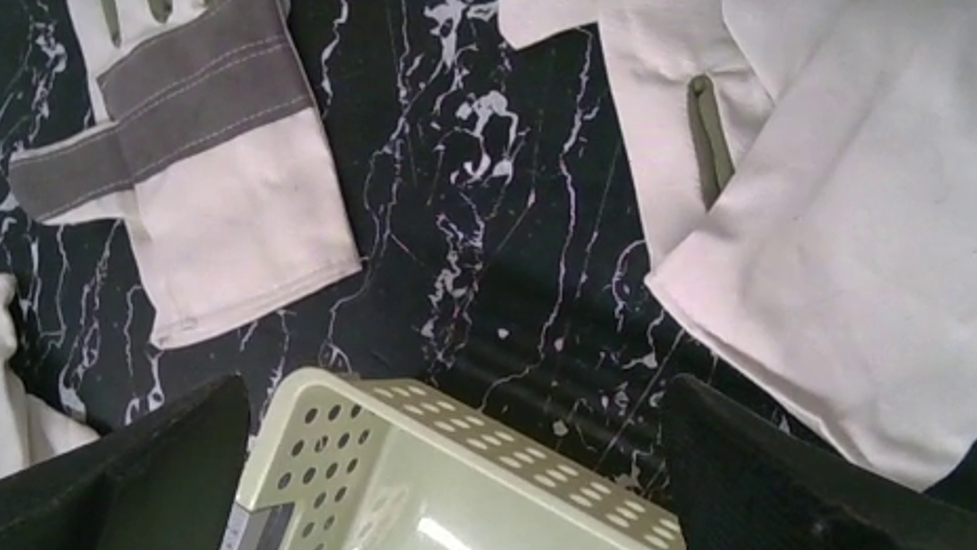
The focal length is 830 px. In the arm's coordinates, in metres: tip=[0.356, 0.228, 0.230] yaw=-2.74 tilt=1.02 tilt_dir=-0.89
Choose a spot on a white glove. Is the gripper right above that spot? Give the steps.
White glove: pixel (923, 224)
Spot straight below the gripper: (672, 378)
Offset right in the image ~ 0.093 m
Offset up in the image ~ 0.055 m
Image right, in the arm's axes = (cos(yaw), sin(yaw)) = (cos(-2.74), sin(-2.74)) = (-0.920, -0.391)
Image up, in the arm's axes = (-sin(yaw), cos(yaw)) = (0.391, -0.920)
Move = offset right * image right + offset up * image up = 0.093 * (-0.920, -0.391) + 0.055 * (0.391, -0.920) = (-0.064, -0.087) m
Target = tip + move = (0.356, 0.228) + (-0.064, -0.087) = (0.292, 0.141) m
Distance to move = sqrt((-0.064)**2 + (-0.087)**2) = 0.108 m
Lined up (within 0.02 m)? 0.108 >= 0.02, so no
